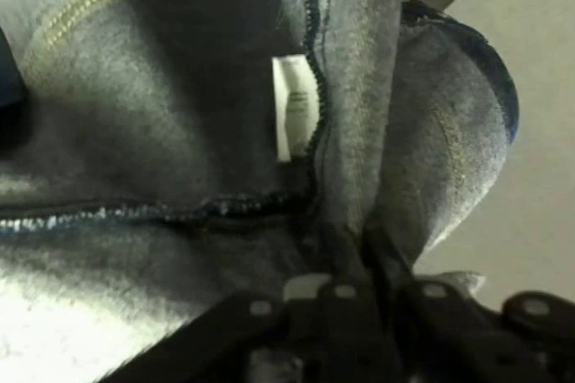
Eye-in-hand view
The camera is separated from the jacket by 0.181 m.
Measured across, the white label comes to 0.013 m.
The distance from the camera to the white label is 0.173 m.
